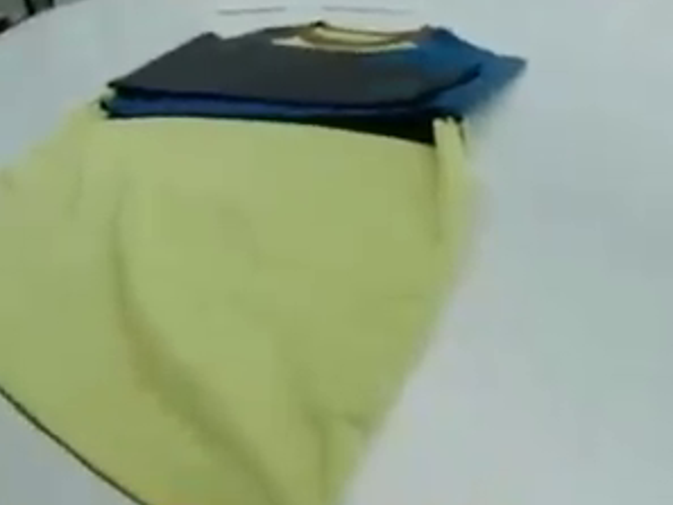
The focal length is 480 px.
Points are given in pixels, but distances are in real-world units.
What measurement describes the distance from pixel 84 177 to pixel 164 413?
0.624 ft

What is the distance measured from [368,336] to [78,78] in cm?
51.3

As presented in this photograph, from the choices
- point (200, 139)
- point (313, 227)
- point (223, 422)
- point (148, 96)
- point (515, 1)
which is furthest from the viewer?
point (515, 1)

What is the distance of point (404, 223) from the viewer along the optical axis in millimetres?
199

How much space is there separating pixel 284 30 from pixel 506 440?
17.79 inches

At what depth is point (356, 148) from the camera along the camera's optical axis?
0.819ft

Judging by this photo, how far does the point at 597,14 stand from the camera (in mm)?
484

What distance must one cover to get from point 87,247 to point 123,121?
0.151 meters

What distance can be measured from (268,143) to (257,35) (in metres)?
0.266

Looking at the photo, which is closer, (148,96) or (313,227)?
(313,227)

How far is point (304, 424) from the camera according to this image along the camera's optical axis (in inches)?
5.35

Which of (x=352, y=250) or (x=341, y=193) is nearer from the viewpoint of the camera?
(x=352, y=250)

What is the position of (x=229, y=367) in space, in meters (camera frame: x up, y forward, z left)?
(-0.038, 0.154, 0.035)

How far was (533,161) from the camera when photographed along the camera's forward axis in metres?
0.225

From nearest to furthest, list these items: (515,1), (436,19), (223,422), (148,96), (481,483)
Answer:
(481,483) < (223,422) < (148,96) < (436,19) < (515,1)

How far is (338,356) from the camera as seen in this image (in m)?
0.153

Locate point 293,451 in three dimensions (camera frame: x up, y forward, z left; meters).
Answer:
(-0.057, 0.130, 0.011)

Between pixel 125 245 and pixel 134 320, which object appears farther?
pixel 125 245

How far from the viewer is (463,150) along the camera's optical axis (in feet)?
0.780

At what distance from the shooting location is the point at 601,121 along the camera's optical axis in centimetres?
25.6

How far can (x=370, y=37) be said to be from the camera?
0.408 metres

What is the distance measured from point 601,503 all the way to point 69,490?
0.543 ft

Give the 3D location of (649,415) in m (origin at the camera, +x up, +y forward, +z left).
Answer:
(-0.048, 0.124, -0.102)
